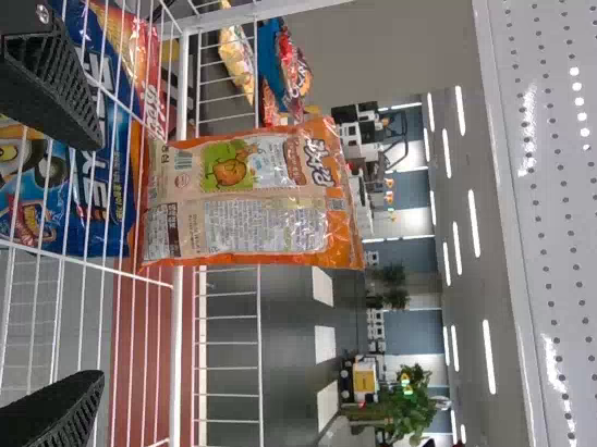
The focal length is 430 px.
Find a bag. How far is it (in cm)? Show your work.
Location: (254, 195)
Edges: (145, 190), (349, 192)
Size in the image = √((349 - 145)² + (192 - 190)²) = 204 px
Real size ≈ 20.3 cm
Depth = focal length × real size / size in the image = 430 × 20.3 / 204 = 42.8 cm
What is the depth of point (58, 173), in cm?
42.3
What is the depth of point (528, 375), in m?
0.364
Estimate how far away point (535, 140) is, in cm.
40.2
